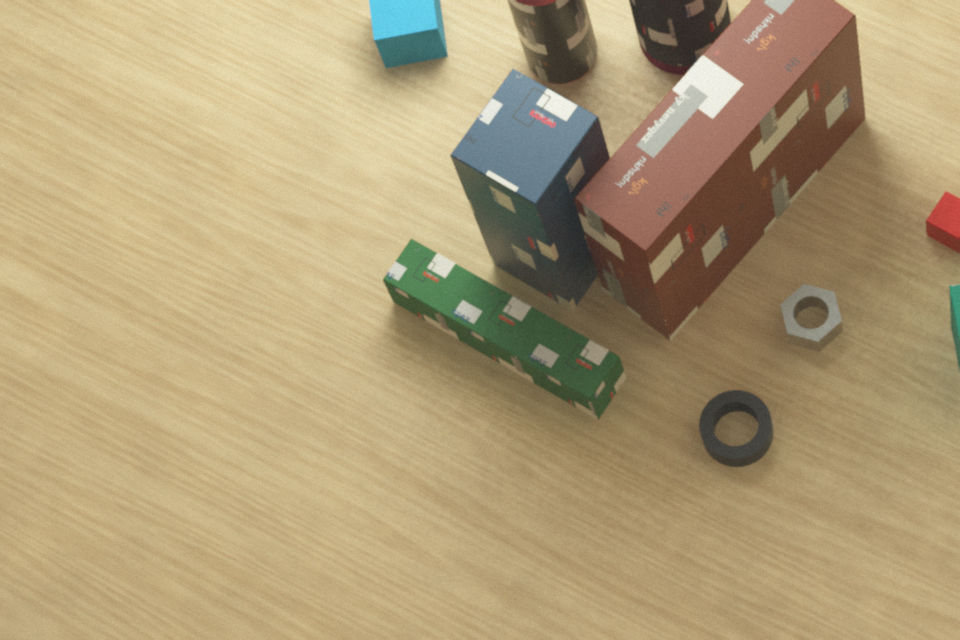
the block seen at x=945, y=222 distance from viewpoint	2.16 meters.
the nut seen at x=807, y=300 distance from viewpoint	2.17 meters.
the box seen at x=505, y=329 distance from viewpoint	2.16 meters.
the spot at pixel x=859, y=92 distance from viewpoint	2.18 meters.
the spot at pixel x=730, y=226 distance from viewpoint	2.13 meters.
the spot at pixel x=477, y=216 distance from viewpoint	2.14 meters.
